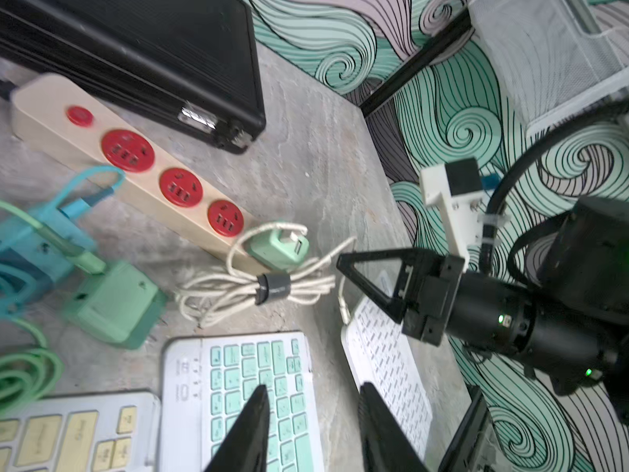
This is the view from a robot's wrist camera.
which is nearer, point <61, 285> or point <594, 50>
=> point <61, 285>
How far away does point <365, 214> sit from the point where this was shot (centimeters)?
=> 52.3 cm
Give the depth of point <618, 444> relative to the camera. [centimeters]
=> 46.6 cm
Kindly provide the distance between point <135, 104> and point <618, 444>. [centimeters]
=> 87.9 cm
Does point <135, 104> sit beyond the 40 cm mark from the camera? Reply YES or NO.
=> NO
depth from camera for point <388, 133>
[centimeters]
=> 74.9 cm
